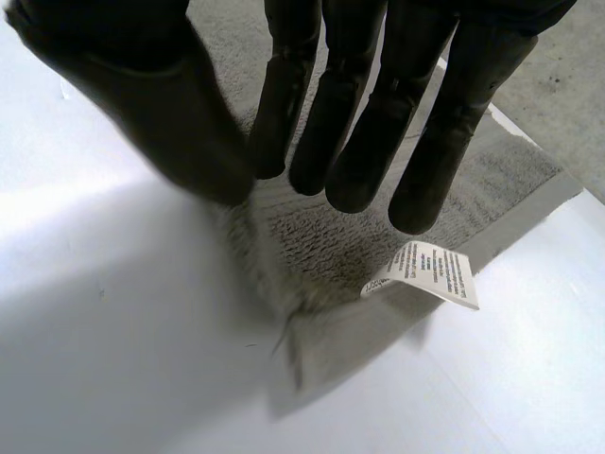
Give the depth of the point at 25,146 relative to the camera. Answer: That's 24 centimetres.
I'm trying to tell which is farther from the camera, the point at 546,268 or the point at 492,416. Answer: The point at 546,268 lies farther out.
What's the spatial distance between the point at 495,377 and the point at 492,416? Answer: Estimated: 3 centimetres.
How much distance separates the camera from the point at 585,396? Answer: Estimated at 29 centimetres.
